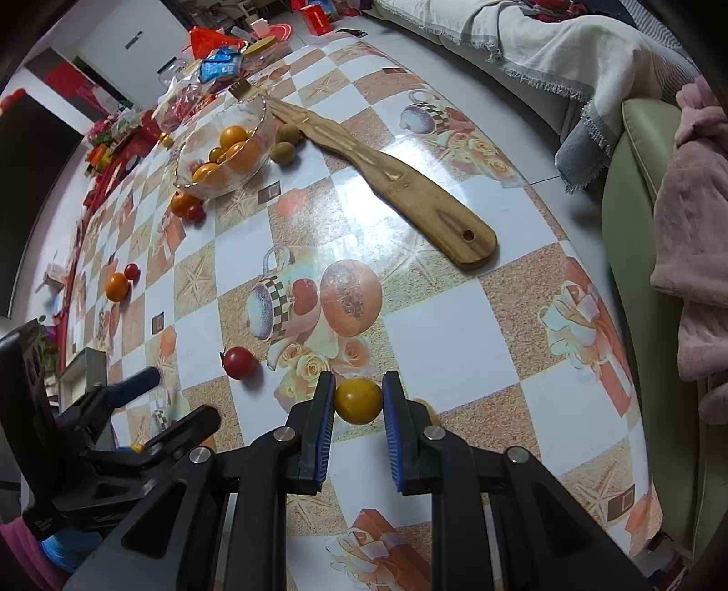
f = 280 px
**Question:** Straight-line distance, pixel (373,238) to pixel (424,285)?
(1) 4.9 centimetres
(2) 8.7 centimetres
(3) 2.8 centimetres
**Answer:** 1

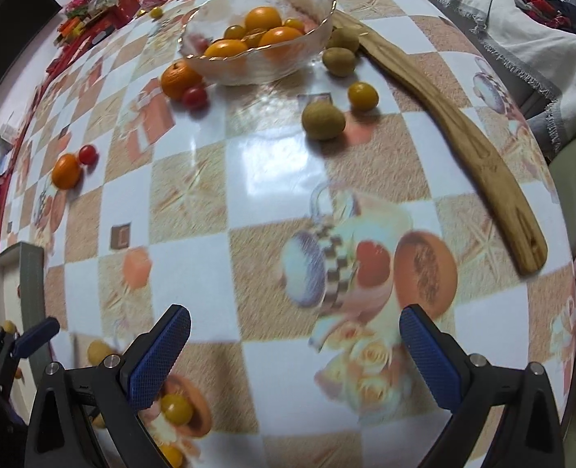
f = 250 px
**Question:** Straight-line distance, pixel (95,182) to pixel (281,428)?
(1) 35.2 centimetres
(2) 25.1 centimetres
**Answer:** 2

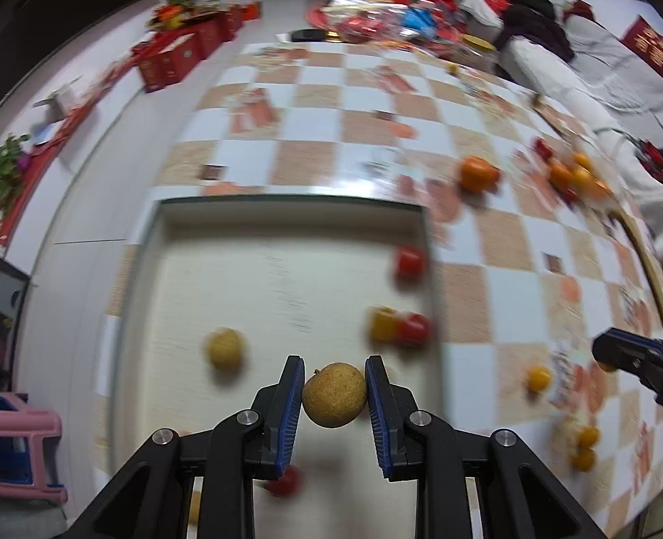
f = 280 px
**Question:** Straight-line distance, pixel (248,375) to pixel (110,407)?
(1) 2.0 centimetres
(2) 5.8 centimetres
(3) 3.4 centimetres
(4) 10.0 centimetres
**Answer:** 4

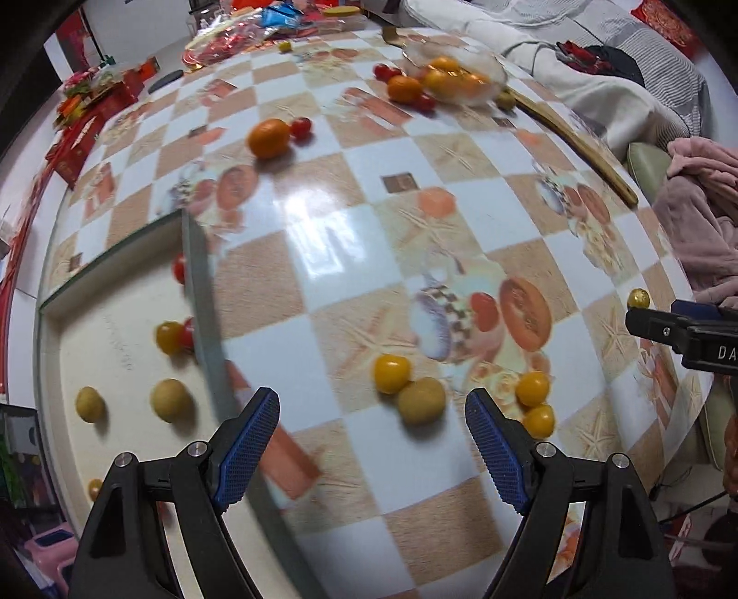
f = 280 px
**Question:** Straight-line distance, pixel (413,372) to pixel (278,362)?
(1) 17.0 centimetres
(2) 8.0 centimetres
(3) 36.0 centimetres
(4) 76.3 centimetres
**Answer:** 2

